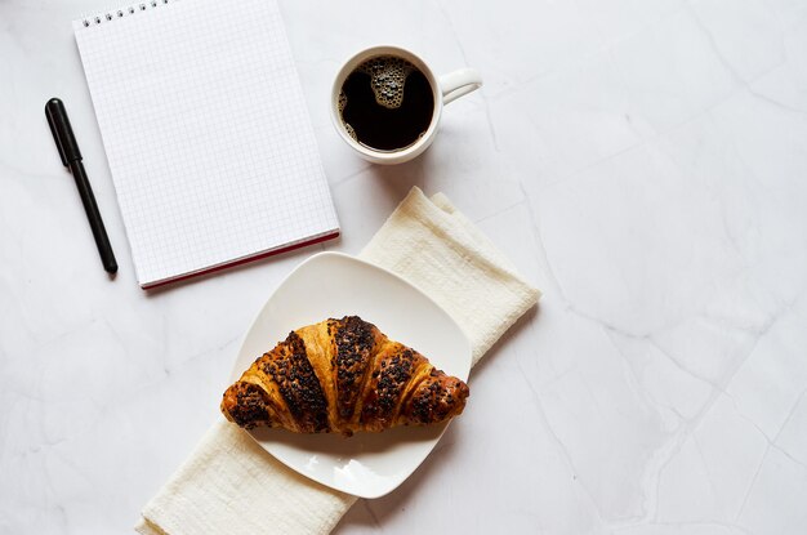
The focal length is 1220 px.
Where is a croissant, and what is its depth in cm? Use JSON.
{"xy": [343, 383], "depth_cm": 85.0}
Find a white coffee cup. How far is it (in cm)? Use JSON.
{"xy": [438, 89], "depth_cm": 87.5}
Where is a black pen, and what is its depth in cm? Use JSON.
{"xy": [79, 177], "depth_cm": 92.6}
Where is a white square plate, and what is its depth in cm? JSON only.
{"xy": [392, 320], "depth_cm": 90.0}
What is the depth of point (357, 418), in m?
0.862
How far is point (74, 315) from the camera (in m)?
0.928
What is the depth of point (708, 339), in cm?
93.2
